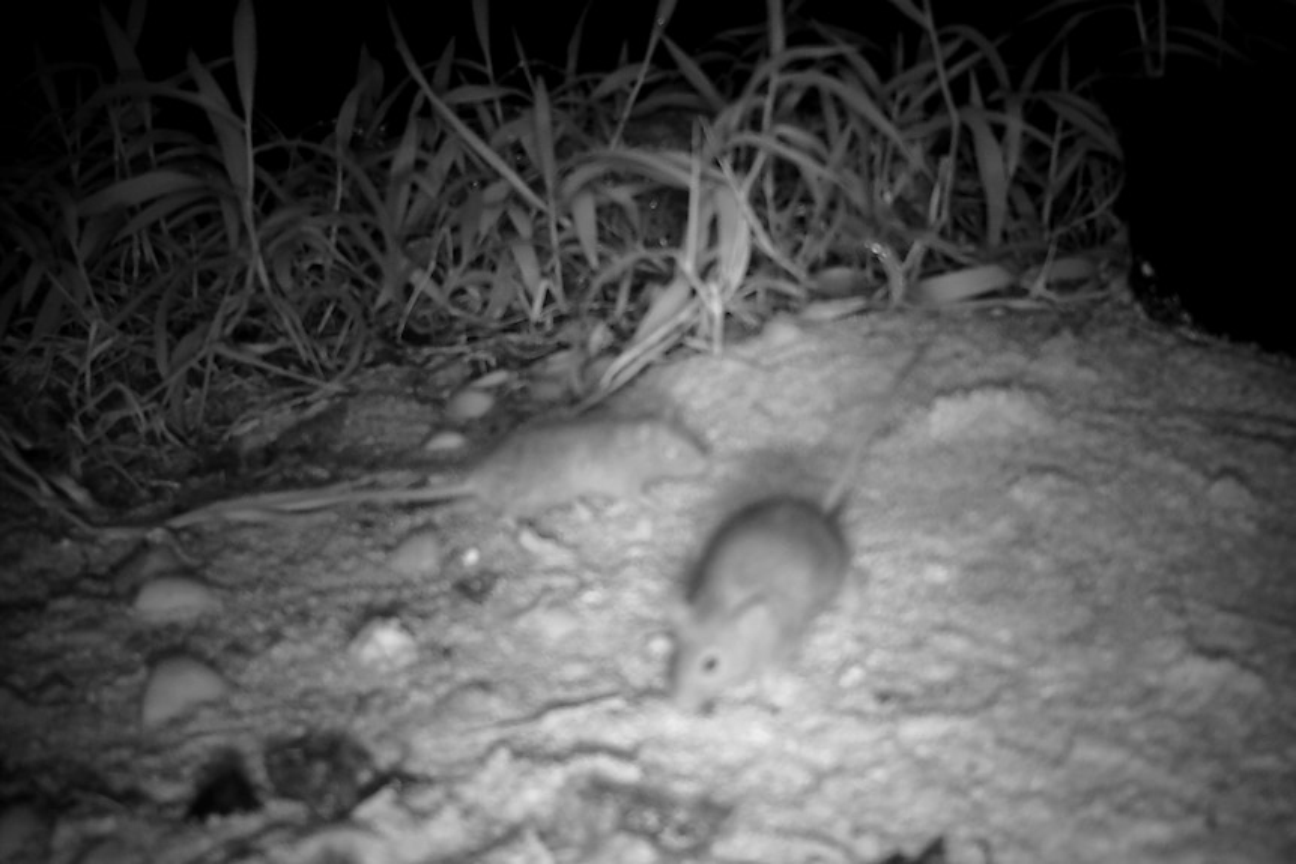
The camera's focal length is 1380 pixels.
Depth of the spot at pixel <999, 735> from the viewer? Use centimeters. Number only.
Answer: 34.3
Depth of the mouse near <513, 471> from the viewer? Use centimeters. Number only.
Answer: 43.7
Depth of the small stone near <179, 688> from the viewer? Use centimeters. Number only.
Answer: 38.7
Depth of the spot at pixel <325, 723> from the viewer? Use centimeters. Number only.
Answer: 37.6
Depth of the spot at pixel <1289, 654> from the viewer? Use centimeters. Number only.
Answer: 34.8
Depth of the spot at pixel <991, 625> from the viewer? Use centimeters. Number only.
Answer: 36.8
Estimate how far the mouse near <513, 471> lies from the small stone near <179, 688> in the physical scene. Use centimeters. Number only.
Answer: 11.8
